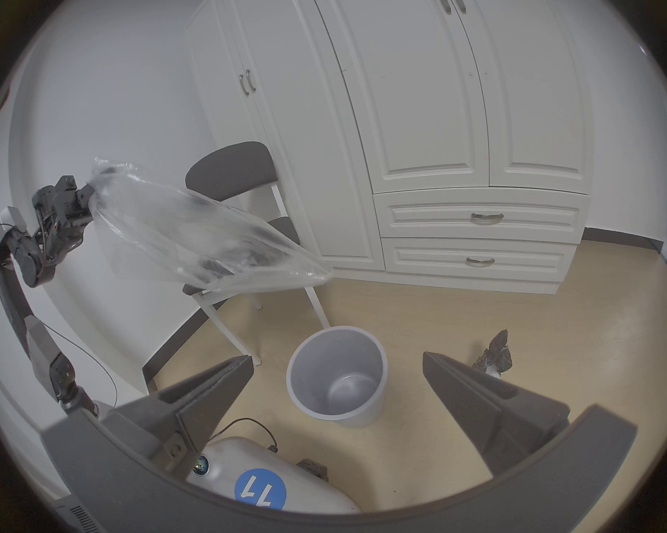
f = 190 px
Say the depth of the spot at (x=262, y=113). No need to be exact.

24 inches

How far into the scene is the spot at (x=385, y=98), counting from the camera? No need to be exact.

17 inches

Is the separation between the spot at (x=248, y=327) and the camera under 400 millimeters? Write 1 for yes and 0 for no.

0

